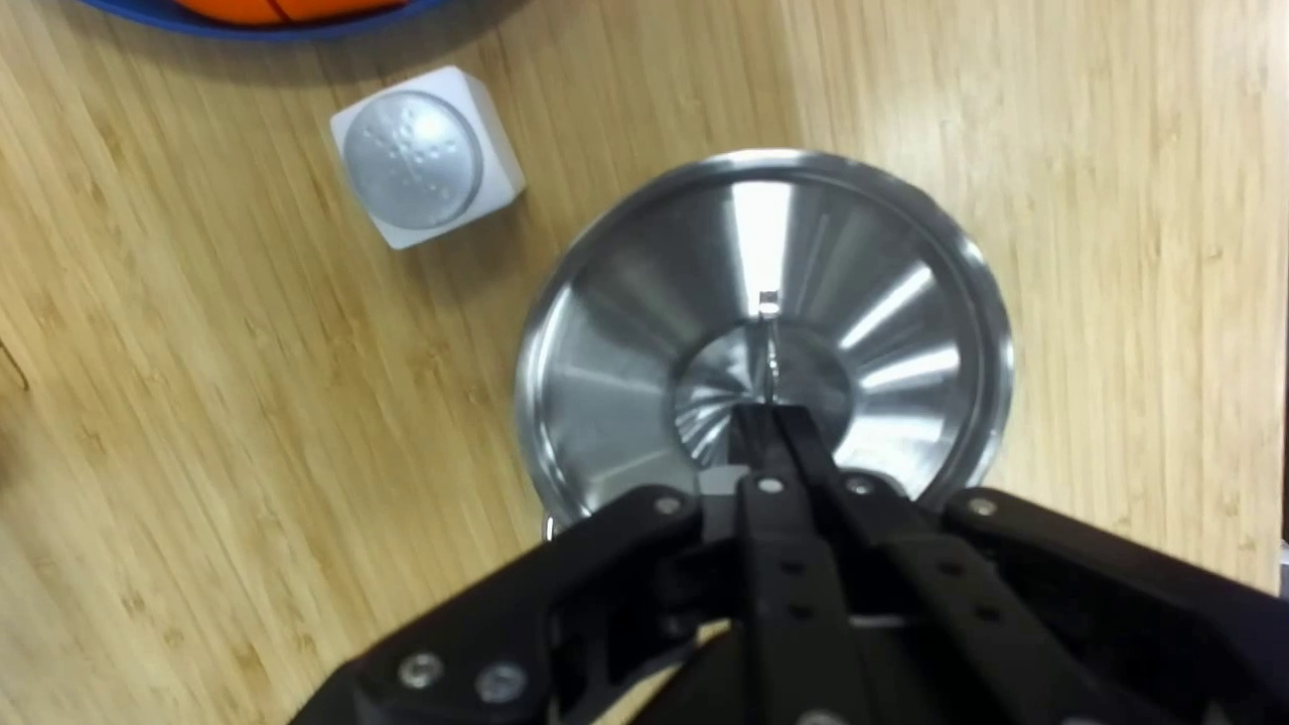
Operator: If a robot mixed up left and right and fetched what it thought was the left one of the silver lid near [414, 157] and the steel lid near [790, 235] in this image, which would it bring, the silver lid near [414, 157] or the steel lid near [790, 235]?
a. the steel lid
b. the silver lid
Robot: a.
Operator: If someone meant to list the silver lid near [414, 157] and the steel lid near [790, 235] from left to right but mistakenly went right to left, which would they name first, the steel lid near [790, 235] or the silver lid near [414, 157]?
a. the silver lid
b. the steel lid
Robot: b.
